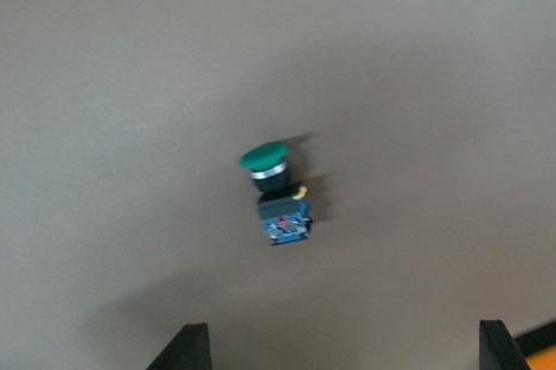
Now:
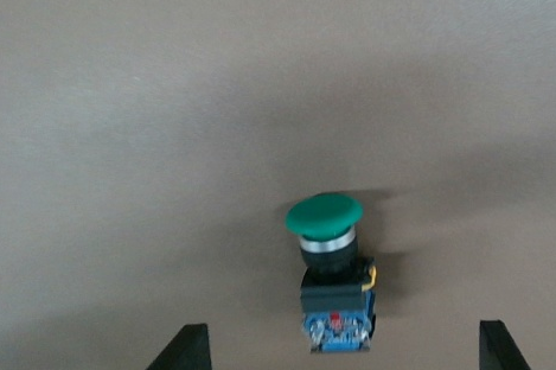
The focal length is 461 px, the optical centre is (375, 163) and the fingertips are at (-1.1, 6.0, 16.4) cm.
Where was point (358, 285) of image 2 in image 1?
[291, 196]
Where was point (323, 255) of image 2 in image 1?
[266, 179]
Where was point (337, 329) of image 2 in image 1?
[284, 227]
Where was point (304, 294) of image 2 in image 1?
[259, 208]
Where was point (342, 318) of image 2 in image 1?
[286, 220]
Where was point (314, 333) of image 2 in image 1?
[271, 232]
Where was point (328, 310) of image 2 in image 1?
[277, 215]
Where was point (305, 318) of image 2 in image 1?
[262, 223]
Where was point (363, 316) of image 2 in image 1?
[299, 216]
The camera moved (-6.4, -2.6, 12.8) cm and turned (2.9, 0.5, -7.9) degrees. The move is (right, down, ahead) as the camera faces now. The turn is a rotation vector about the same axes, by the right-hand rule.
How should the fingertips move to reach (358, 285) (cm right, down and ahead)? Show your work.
Match in image 1: (291, 196)
Lens distortion: small
With the camera's turn undone = (291, 196) rotated by (-2.9, -0.5, 7.9) degrees = (281, 207)
Shift in y = 207 - 285 = -78 px
Pixels from centre = 207 - 163 = 44 px
Depth = (focal length · move down - pixels from centre · move ahead) / shift = (461 · (-2.6) - 44 · 12.8) / (-78) = (-1198.6 - 563.2) / (-78) = -1761.8 / (-78) = 22.6 cm
Right of the camera = (x - centre x) · depth / focal length = (358 - 375) · 22.6 / 461 = -0.8 cm
Down from the camera = (y - centre y) · depth / focal length = (285 - 163) · 22.6 / 461 = 6.0 cm
Offset = (right, down, depth) - fingertips = (-0.8, 6.0, 22.6) - (-1.1, 6.0, 16.4) = (0.3, 0.0, 6.2) cm
Is that point where the fingertips would close? no
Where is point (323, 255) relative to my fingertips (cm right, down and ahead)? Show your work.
Match in image 1: (266, 179)
Lens distortion: small
With the camera's turn undone = (266, 179) rotated by (-2.9, -0.5, 7.9) degrees = (259, 187)
Shift in y = 187 - 255 = -68 px
Pixels from centre = 187 - 163 = 24 px
Depth = (focal length · move down - pixels from centre · move ahead) / shift = (461 · (-2.6) - 24 · 12.8) / (-68) = (-1198.6 - 307.2) / (-68) = -1505.8 / (-68) = 22.1 cm
Right of the camera = (x - centre x) · depth / focal length = (323 - 375) · 22.1 / 461 = -2.5 cm
Down from the camera = (y - centre y) · depth / focal length = (255 - 163) · 22.1 / 461 = 4.4 cm
Offset = (right, down, depth) - fingertips = (-2.5, 4.4, 22.1) - (-1.1, 6.0, 16.4) = (-1.4, -1.6, 5.7) cm
Is that point where the fingertips would close? no
